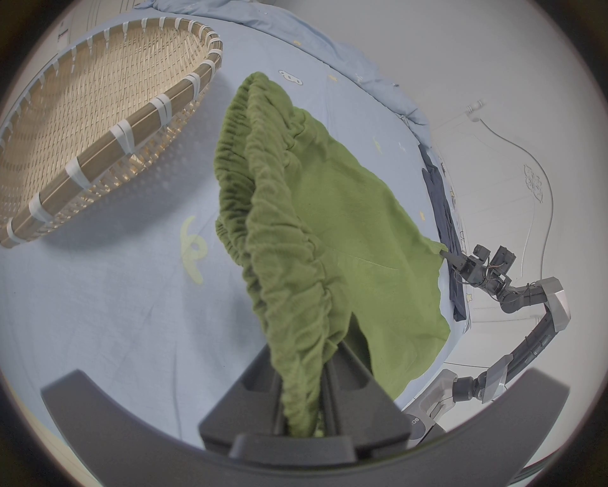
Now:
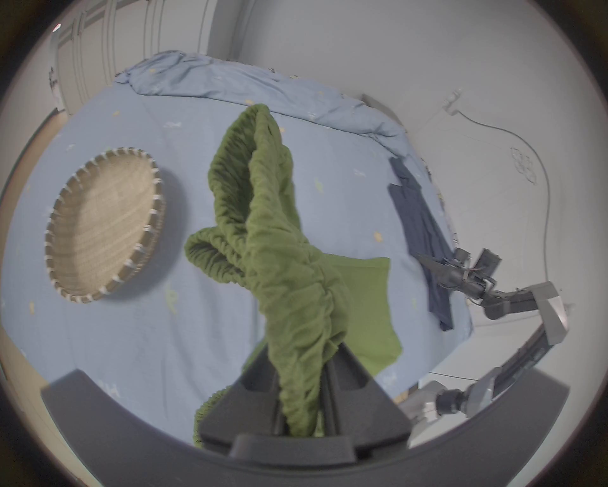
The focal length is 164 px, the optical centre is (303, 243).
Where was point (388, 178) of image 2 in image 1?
[421, 162]
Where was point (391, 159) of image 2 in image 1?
[420, 146]
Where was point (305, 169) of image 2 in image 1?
[364, 125]
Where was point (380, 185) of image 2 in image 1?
[416, 168]
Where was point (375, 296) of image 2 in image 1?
[430, 274]
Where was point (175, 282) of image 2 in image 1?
[203, 219]
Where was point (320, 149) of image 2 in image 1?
[370, 112]
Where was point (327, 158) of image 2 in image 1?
[378, 122]
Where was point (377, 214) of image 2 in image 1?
[419, 192]
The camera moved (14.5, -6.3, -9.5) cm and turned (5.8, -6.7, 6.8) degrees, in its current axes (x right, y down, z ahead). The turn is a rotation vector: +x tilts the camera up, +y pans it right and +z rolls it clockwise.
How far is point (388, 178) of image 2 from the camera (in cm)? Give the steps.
In image 1: (421, 162)
Lens distortion: too large to triangulate
Depth ~ 61.1 cm
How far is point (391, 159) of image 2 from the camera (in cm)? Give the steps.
In image 1: (420, 146)
Lens distortion: too large to triangulate
Depth ~ 67.7 cm
